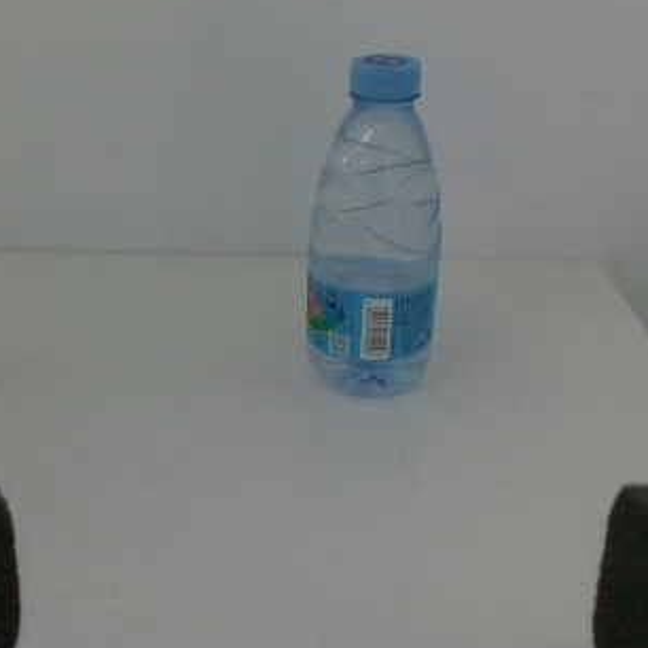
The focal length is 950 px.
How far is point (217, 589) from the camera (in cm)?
36.0
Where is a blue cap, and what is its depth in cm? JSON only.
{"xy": [388, 73], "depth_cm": 42.3}
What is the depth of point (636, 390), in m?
0.496
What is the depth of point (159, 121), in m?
0.603
